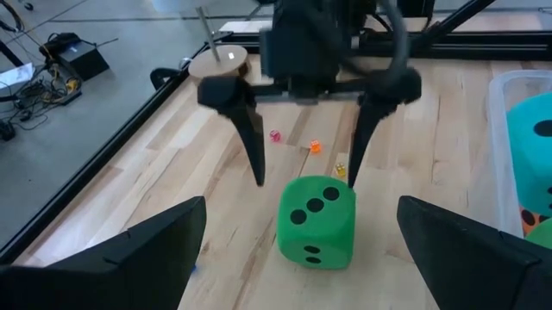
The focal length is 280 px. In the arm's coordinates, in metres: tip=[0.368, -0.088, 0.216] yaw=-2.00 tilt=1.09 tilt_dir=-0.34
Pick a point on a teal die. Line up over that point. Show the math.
Teal die: pixel (530, 115)
Where the gripper would land: below the image
Gap right in the image ~ 0.182 m
Gap up in the image ~ 0.116 m
Image right, in the arm's axes = (cos(yaw), sin(yaw)) = (cos(-2.00), sin(-2.00)) = (-0.416, -0.909)
Image up, in the arm's axes = (-sin(yaw), cos(yaw)) = (0.909, -0.416)
Move = gap right * image right + gap up * image up = 0.182 * (-0.416, -0.909) + 0.116 * (0.909, -0.416) = (0.030, -0.214) m
Goal = tip + move = (0.368, -0.088) + (0.030, -0.214) = (0.398, -0.302) m
Distance to move = sqrt(0.030**2 + (-0.214)**2) = 0.216 m
Lined up already (within 0.02 m)? 0.216 >= 0.02, so no
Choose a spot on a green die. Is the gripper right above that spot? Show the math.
Green die: pixel (319, 198)
Where the gripper would land: below the image
Gap right in the image ~ 0.007 m
Gap up in the image ~ 0.105 m
Image right, in the arm's axes = (cos(yaw), sin(yaw)) = (cos(-2.00), sin(-2.00)) = (-0.416, -0.909)
Image up, in the arm's axes = (-sin(yaw), cos(yaw)) = (0.909, -0.416)
Move = gap right * image right + gap up * image up = 0.007 * (-0.416, -0.909) + 0.105 * (0.909, -0.416) = (0.093, -0.050) m
Goal = tip + move = (0.368, -0.088) + (0.093, -0.050) = (0.461, -0.138) m
Distance to move = sqrt(0.093**2 + (-0.050)**2) = 0.106 m
Lined up (within 0.02 m)? 0.106 >= 0.02, so no
